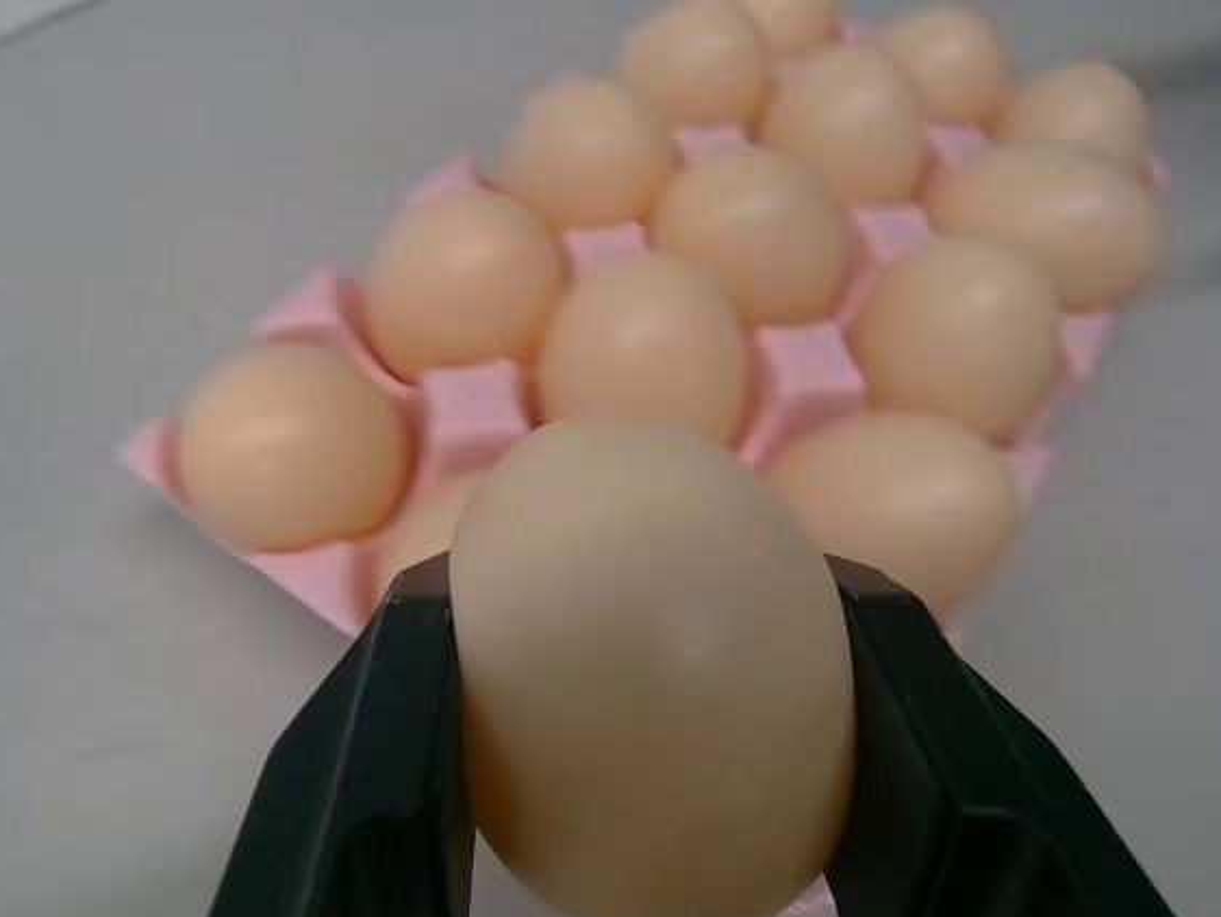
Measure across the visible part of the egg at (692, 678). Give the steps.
True size: about 3.3 cm
Edges: (465, 696), (850, 666)
Size in pixels = sqrt((850 - 465)^2 + (696 - 666)^2) = 386 px
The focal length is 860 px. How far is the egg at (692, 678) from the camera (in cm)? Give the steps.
Distance from the camera = focal length * true size / size in pixels = 860 * 3.3 / 386 = 7.4 cm
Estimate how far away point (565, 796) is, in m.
0.071
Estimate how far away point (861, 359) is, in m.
0.167
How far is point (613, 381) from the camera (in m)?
0.147
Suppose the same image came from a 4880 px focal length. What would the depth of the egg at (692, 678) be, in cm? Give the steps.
Distance from the camera = focal length * true size / size in pixels = 4880 * 3.3 / 386 = 41.7 cm
